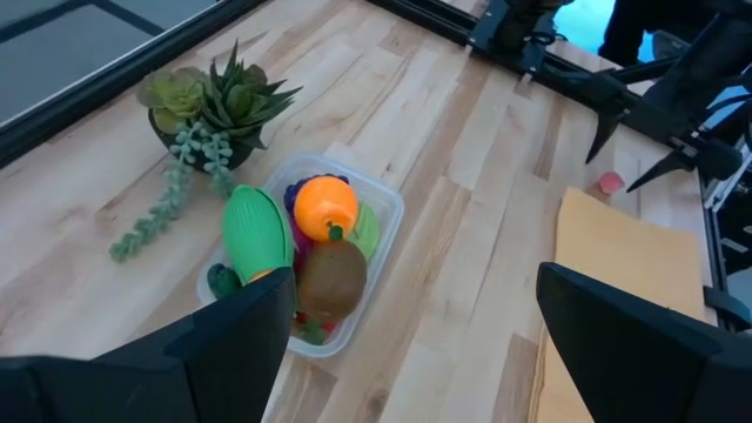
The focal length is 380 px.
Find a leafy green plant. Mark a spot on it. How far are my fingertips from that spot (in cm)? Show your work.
Where the fingertips would meet: at (415, 281), depth ≈ 11.0 cm
Leafy green plant: at (170, 89), depth ≈ 33.8 cm
Forward = object depth - fingertip depth = 33.8 - 11.0 = 22.8 cm
Right of the fingertips ≈ -19.7 cm
Down from the fingertips ≈ -13.1 cm
Straight-line distance = √(forward² + right² + down²) = √(22.8² + (-19.7)² + (-13.1)²) = 32.9 cm
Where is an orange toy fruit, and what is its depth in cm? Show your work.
Location: (324, 210)
Edge pixels: (326, 176), (326, 240)
Apparent size = 240 - 176 = 64 px
Physical size ≈ 5.1 cm
Depth = focal length × physical size / apparent size = 380 × 5.1 / 64 = 30.3 cm
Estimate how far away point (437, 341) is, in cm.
34.9
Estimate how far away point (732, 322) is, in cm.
44.2
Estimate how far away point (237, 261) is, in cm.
26.1
